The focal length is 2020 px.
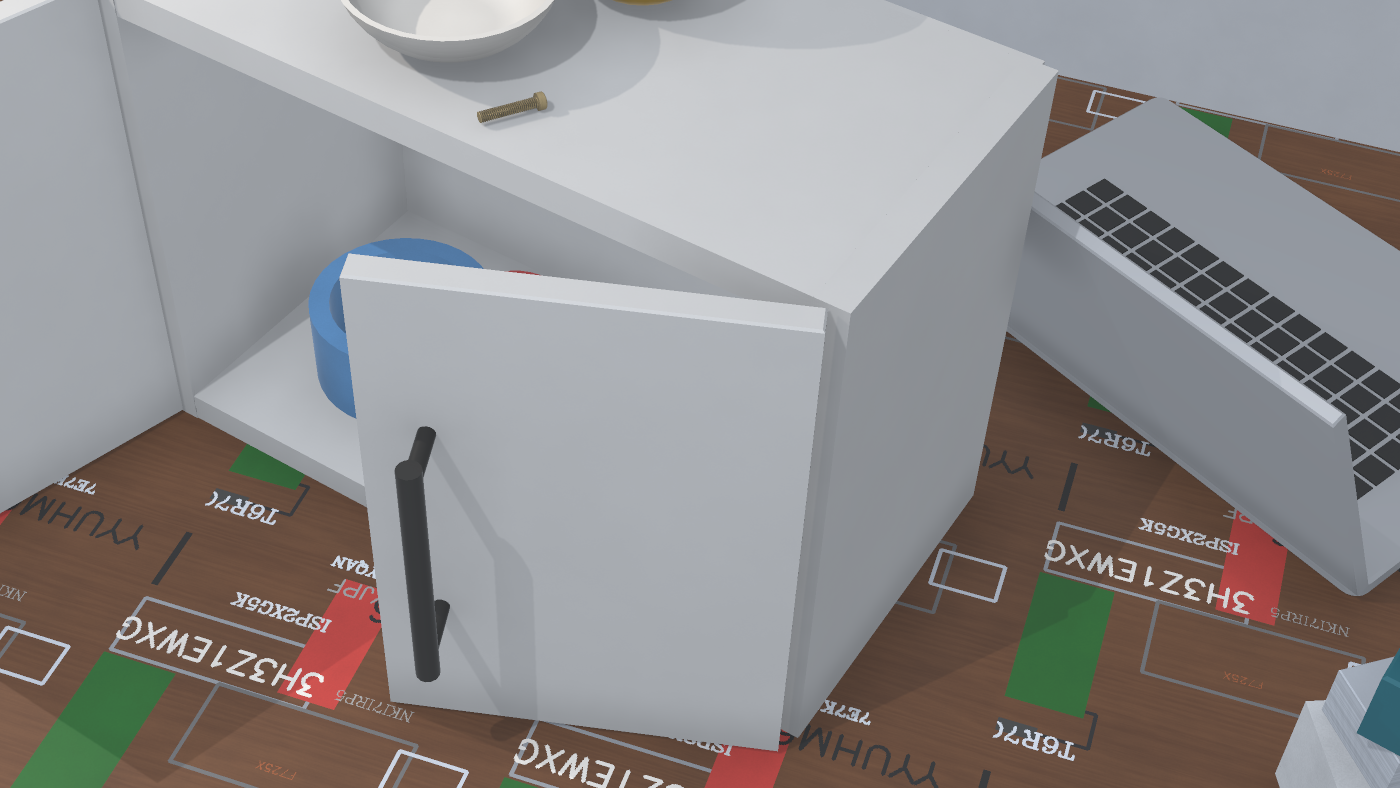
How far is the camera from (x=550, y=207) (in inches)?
32.44

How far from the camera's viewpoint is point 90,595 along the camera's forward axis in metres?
1.006

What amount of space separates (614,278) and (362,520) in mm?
199

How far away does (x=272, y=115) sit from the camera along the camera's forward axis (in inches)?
40.94

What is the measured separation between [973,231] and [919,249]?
66 millimetres

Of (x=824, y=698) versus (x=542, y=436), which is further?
(x=824, y=698)

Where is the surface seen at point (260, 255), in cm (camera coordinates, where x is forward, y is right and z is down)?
(108.2, -23.5, -7.4)

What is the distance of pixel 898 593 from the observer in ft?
3.344

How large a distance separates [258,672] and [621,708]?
0.180 meters

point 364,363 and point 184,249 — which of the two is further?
point 184,249

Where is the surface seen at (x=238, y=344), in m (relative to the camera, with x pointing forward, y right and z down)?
(1.099, -0.251, -0.027)

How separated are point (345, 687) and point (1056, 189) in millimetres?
540

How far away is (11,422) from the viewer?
1.008 meters

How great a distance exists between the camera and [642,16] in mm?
895

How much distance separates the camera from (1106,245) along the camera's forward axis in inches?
36.22

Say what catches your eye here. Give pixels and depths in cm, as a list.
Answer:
- laptop (1196, 368): 93.6 cm

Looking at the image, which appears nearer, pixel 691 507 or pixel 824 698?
pixel 691 507

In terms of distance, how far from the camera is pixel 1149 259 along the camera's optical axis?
119.4 cm
